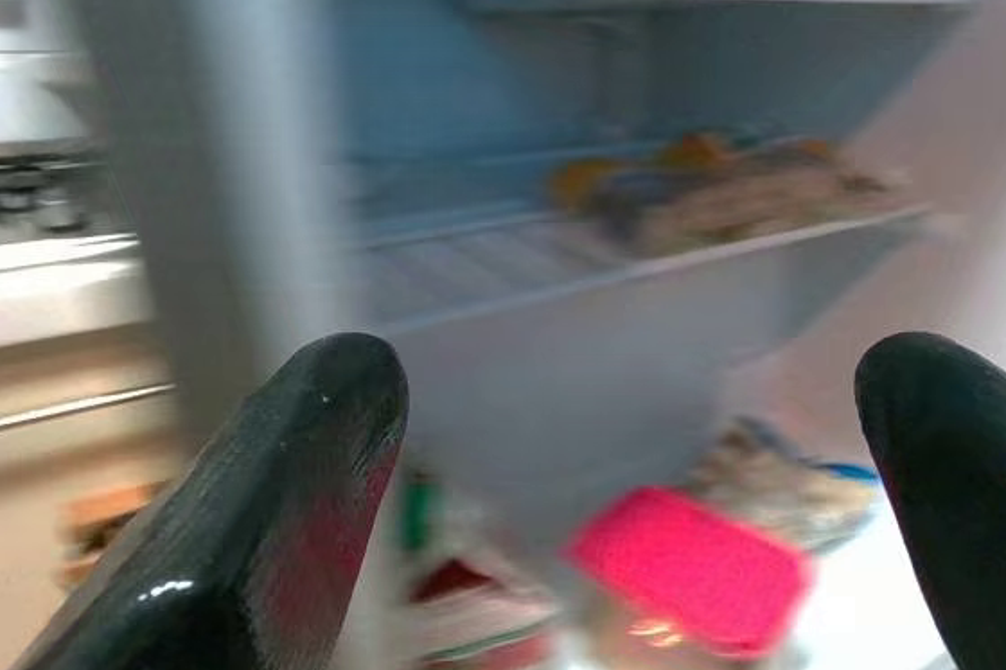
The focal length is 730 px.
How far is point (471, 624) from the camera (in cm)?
32.5
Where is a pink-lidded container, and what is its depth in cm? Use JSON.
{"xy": [701, 591], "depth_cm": 32.6}
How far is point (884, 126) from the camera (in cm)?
40.5
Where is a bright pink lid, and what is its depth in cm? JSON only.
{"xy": [681, 561], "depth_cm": 34.3}
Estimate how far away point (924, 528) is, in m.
0.083
